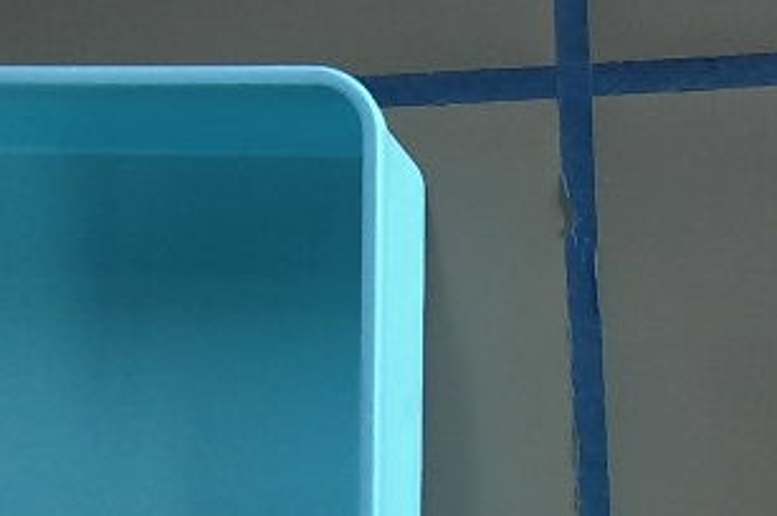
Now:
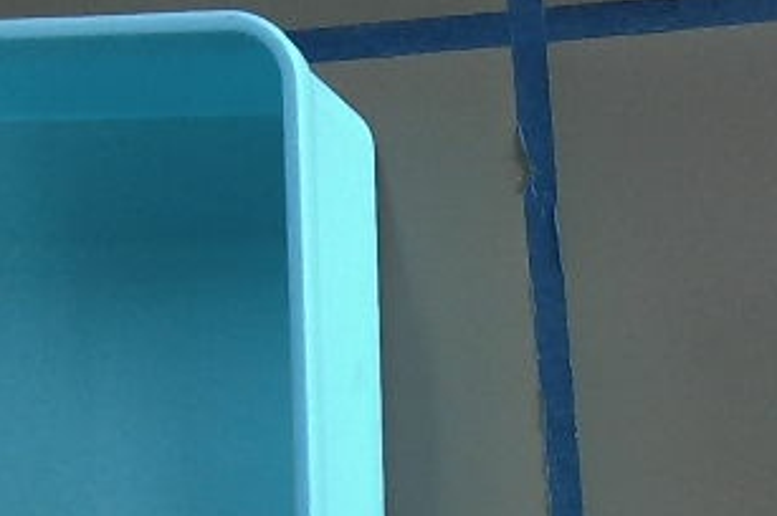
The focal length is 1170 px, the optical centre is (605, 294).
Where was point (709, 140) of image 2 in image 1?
[744, 194]
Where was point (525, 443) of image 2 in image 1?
[558, 478]
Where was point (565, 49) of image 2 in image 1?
[609, 103]
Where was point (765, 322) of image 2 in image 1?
out of view
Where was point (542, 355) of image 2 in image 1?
[578, 393]
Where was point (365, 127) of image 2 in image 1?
[418, 171]
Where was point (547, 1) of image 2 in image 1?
[594, 57]
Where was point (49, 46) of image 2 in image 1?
[141, 91]
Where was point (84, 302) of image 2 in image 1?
[140, 328]
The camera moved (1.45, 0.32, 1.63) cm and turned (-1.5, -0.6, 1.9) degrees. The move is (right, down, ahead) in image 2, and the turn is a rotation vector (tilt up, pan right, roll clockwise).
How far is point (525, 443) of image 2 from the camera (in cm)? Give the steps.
In image 1: (558, 478)
Lens distortion: small
With the camera's turn undone = (558, 478) rotated by (1.5, 0.6, -1.9) degrees = (576, 448)
Disparity in x = 576 - 525 = 51 px
Pixels from centre = 576 - 605 = -29 px
Depth = (focal length * move right - pixels from centre * move ahead) / disparity = (1170 * 1.45 - (-29) * 1.63) / 51 = (1696.5 - (-47.27)) / 51 = 1743.77 / 51 = 34.2 cm
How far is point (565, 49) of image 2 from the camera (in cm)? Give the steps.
In image 1: (609, 103)
Lens distortion: small
With the camera's turn undone = (609, 103) rotated by (1.5, 0.6, -1.9) degrees = (614, 71)
Disparity in x = 614 - 565 = 49 px
Pixels from centre = 614 - 605 = 9 px
Depth = (focal length * move right - pixels from centre * move ahead) / disparity = (1170 * 1.45 - 9 * 1.63) / 49 = (1696.5 - 14.67) / 49 = 1681.83 / 49 = 34.3 cm
